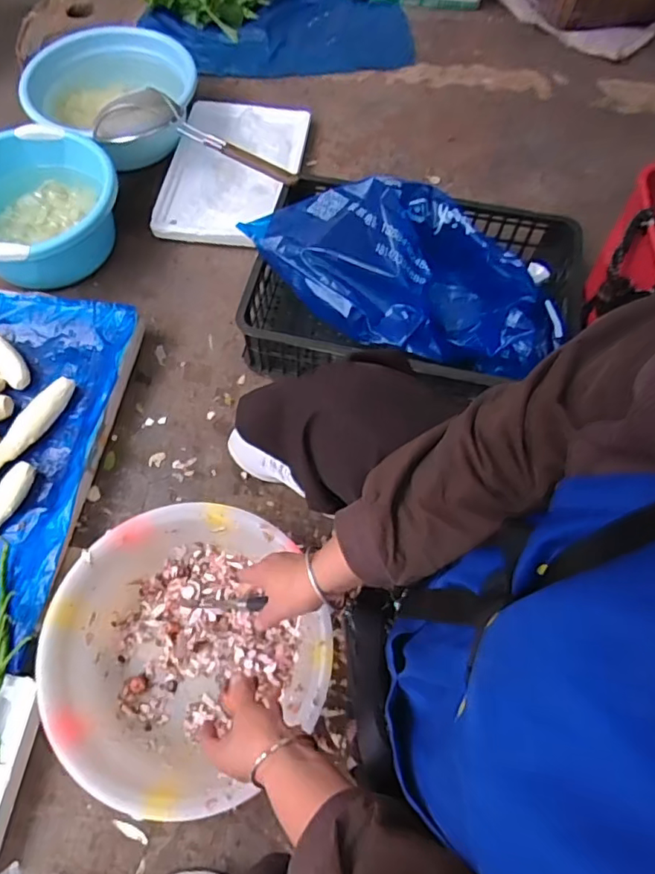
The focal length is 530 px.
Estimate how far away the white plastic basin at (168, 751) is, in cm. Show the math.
Edges: (182, 503), (182, 822)
Real size ≈ 45.4 cm
Size in pixels = 822 - 503 = 319 px
Distance = focal length · real size / size in pixels = 530 · 45.4 / 319 = 75.4 cm
